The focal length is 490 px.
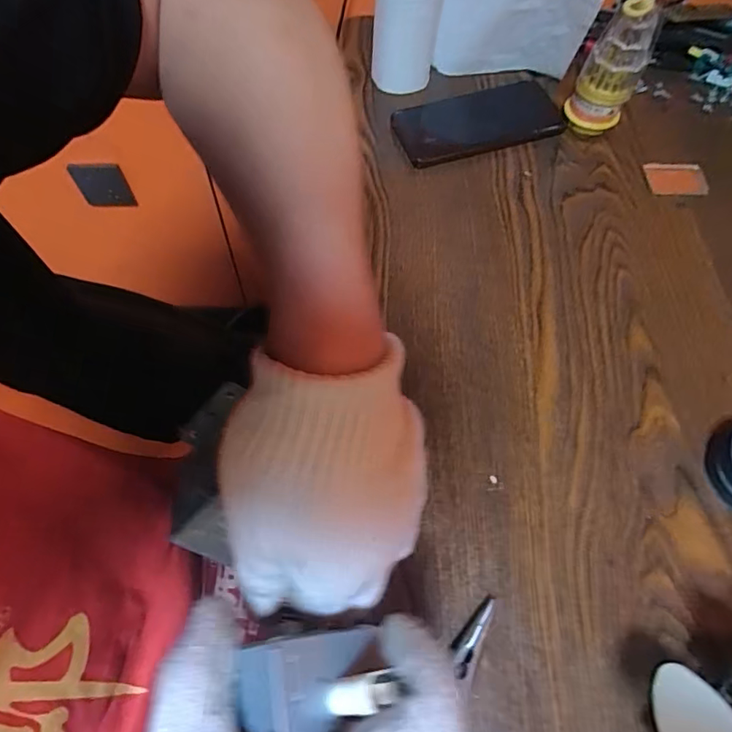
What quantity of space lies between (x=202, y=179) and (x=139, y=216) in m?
0.163

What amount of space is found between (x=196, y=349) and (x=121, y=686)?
36.9cm

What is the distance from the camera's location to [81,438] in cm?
21.5

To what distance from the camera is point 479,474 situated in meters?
0.360

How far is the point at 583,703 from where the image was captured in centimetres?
30.5

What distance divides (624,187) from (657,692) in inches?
15.63

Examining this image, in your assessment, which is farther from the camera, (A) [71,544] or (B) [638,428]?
(B) [638,428]

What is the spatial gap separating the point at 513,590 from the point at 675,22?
556 millimetres

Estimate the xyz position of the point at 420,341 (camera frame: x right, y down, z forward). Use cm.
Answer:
(4.1, -2.0, 40.9)

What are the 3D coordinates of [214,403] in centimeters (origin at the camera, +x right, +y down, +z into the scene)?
(-8.8, 2.2, 27.6)

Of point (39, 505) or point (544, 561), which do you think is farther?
point (544, 561)

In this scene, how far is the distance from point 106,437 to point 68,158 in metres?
0.726

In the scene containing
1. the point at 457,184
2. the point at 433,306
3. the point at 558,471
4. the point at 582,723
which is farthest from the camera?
the point at 457,184

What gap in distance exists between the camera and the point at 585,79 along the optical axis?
460mm

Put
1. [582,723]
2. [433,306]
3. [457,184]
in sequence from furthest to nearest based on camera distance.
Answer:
[457,184]
[433,306]
[582,723]

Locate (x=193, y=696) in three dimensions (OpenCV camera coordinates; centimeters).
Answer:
(-6.4, 12.2, 17.7)

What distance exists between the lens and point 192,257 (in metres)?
1.005

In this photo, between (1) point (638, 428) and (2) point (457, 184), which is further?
(2) point (457, 184)

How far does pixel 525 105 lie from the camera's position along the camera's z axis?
0.500 meters

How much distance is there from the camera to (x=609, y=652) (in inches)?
12.46

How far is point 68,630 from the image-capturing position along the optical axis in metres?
0.218

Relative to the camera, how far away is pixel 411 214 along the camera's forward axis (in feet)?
1.501

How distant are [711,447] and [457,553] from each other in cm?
19.1
